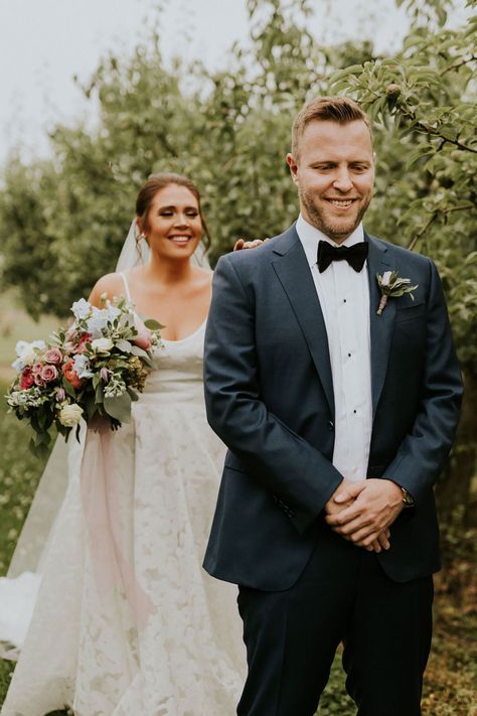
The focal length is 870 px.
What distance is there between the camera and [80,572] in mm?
4098

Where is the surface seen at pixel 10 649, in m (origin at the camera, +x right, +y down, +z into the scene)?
(-1.20, 1.54, 4.57)

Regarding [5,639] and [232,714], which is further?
[5,639]

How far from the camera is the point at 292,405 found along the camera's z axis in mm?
2484

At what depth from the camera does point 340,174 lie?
2451 millimetres

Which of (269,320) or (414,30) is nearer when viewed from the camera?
(269,320)

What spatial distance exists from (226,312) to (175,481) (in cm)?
164

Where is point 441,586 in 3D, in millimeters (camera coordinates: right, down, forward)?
(1517, 1709, 6480)

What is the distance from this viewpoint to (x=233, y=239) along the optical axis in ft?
19.9

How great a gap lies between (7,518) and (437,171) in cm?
501

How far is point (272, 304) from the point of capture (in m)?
2.50

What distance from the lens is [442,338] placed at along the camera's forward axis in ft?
8.50

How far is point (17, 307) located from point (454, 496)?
49.4 ft

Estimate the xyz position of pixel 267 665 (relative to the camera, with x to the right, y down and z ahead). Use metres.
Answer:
(0.08, 0.89, 2.51)

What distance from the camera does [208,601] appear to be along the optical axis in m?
3.96

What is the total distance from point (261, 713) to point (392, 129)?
388 centimetres

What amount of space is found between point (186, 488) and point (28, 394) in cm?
90

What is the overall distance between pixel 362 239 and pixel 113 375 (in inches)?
52.4

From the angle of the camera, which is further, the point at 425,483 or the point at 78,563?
the point at 78,563

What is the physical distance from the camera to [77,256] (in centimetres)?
995

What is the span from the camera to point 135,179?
7645 mm

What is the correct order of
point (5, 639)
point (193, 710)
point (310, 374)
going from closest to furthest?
point (310, 374) < point (193, 710) < point (5, 639)

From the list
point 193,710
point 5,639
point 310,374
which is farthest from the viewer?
point 5,639
